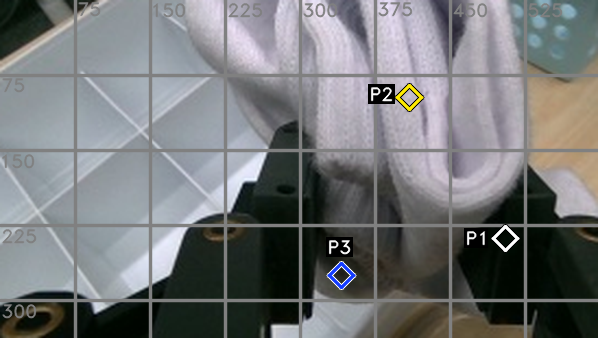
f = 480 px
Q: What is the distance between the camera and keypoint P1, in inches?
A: 3.0 in
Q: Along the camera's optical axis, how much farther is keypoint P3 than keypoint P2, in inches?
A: 1.2 in
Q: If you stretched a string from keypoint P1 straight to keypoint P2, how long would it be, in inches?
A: 1.2 in
